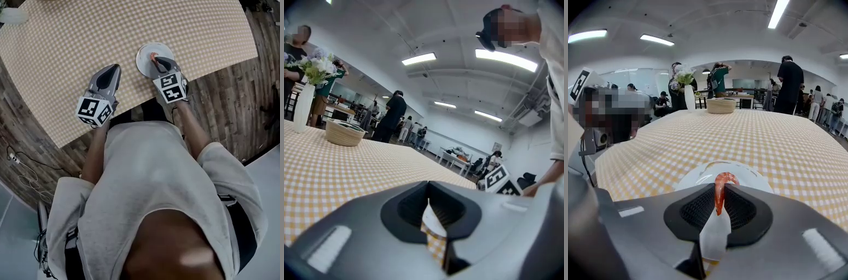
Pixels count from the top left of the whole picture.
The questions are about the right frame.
Query: Is it pixel <672, 159> or the white plate located at <756, 177> that's closer to the camera?
Result: The closer one is the white plate located at <756, 177>.
Query: Is it pixel <783, 156> or pixel <791, 183> that's closer to the camera?
Result: The closer one is pixel <791, 183>.
Query: Is it pixel <742, 199> or pixel <786, 153> that's closer to the camera?
Result: The closer one is pixel <742, 199>.
Query: How far back from the lens is pixel <689, 159>?
Result: 20 cm or so.
